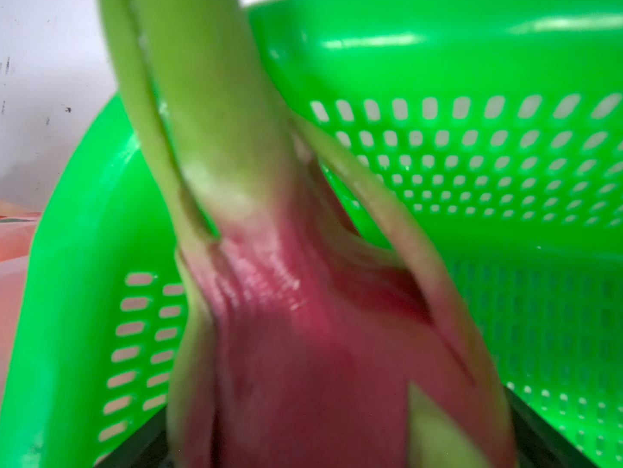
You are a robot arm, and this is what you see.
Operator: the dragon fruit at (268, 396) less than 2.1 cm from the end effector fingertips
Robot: No.
